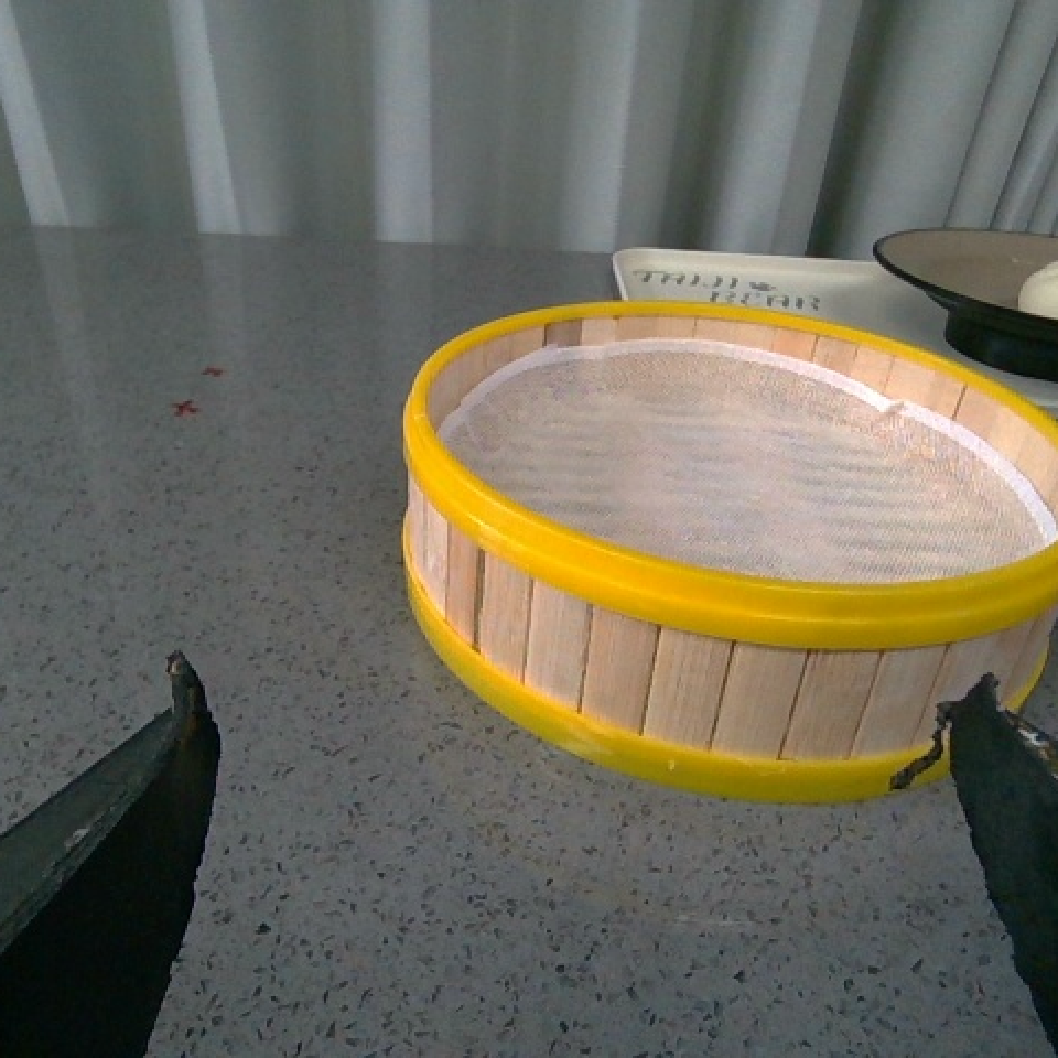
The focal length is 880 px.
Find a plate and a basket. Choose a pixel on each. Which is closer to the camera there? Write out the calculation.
Plate: at (970, 270), depth ≈ 55.8 cm
Basket: at (710, 677), depth ≈ 21.7 cm
Depths: 21.7 < 55.8
Closer to the camera: basket
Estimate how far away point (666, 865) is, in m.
0.21
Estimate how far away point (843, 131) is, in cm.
69.1
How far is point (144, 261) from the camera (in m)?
0.66
